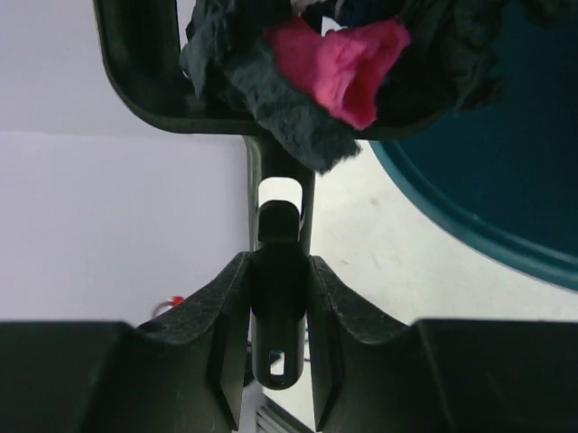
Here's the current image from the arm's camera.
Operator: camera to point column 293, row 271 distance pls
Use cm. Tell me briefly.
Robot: About 13 cm from the camera.
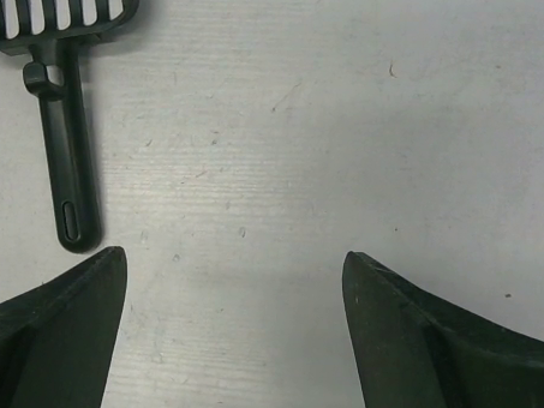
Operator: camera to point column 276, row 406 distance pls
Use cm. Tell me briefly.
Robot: About 24 cm from the camera.
